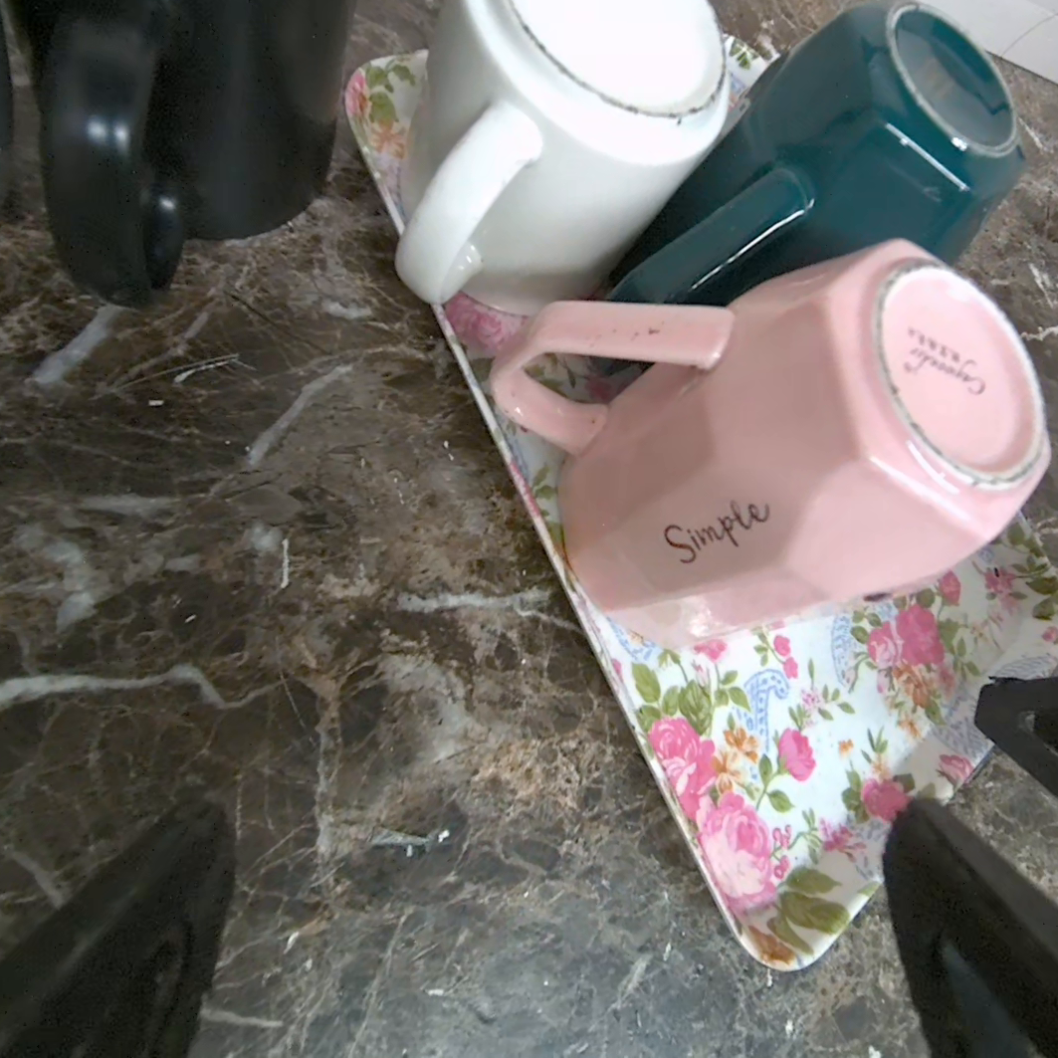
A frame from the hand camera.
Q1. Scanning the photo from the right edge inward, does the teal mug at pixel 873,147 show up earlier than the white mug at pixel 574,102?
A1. yes

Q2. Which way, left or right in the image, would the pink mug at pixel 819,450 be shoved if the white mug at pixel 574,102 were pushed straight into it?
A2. right

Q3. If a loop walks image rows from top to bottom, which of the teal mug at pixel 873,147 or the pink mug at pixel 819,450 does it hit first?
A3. the teal mug

